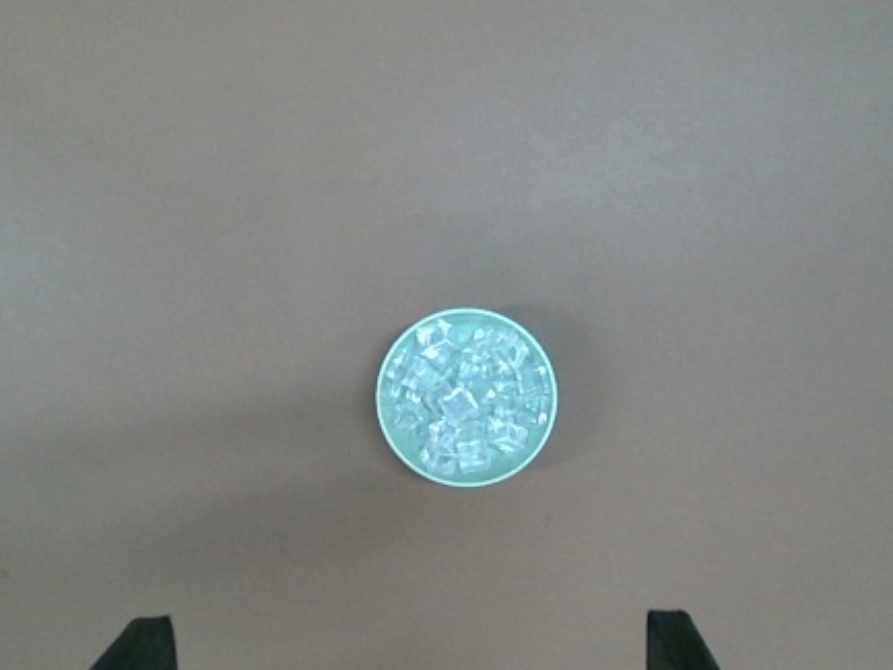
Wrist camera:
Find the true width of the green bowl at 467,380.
136 millimetres
